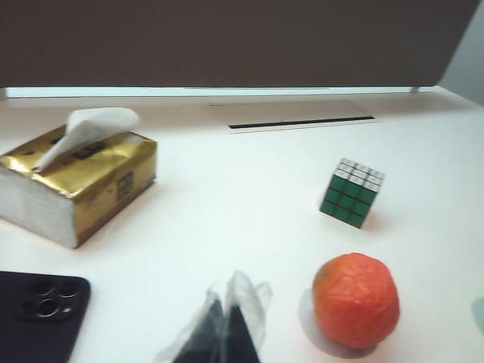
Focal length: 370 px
Prompt: What is the current distance between the fingertips and the gold tissue box seen at (x=63, y=203), in cm? Leave out the unit.
Response: 27.2

Prompt: Is the phone seen at (x=37, y=309) left or right of the robot hand?
Response: left

Prompt: What lateral offset do the fingertips have to make up to be aligned with the cube seen at (x=355, y=183), in cm?
Response: right by 12.0

Prompt: Tell me whether the jaws would still fall short of the phone seen at (x=37, y=309) once pushed 22 cm along their axis.
Response: No.

